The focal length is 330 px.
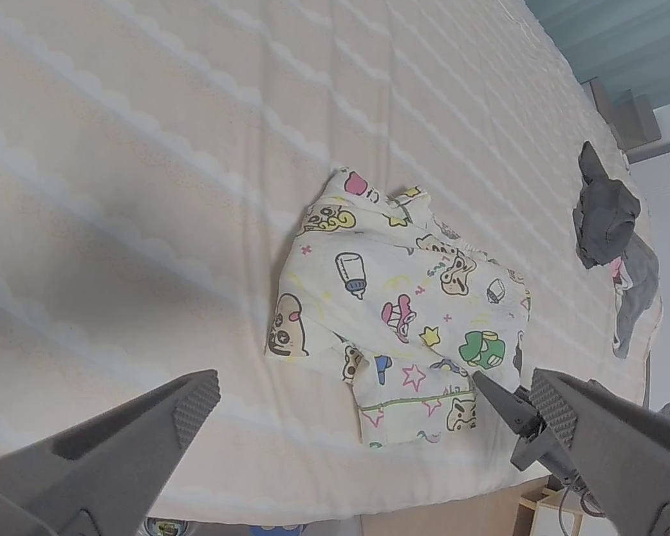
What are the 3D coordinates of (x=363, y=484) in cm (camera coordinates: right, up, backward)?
(2.3, -21.4, -30.4)

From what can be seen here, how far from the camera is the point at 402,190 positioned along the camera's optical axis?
36.6 centimetres

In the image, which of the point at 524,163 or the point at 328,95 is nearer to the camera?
the point at 328,95

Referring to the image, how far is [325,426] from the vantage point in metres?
0.284

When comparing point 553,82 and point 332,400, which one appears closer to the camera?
point 332,400

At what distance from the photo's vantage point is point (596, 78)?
1308 mm

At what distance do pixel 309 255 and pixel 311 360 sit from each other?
8.9 centimetres

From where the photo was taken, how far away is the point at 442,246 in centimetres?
31.5

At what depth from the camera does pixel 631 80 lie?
1.227 m

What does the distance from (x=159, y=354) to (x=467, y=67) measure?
2.038ft

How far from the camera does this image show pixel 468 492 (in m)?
0.395

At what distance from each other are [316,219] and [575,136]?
101.5 centimetres

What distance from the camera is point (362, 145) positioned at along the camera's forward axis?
34.2 cm

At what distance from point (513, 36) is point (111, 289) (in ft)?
3.365

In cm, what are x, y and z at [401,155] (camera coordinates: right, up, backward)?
(7.7, 13.2, -37.3)

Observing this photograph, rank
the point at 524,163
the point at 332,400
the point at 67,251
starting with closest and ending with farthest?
the point at 67,251 → the point at 332,400 → the point at 524,163

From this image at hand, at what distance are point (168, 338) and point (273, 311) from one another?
0.082 m

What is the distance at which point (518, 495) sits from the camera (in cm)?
121.4

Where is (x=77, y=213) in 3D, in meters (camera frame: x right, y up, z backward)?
(-0.176, 0.030, -0.198)

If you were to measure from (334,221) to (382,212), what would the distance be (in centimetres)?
5.0

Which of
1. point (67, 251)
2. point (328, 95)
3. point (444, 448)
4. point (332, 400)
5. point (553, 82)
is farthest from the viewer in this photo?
point (553, 82)

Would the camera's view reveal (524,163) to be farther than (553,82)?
No

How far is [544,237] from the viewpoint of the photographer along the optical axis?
0.579 meters
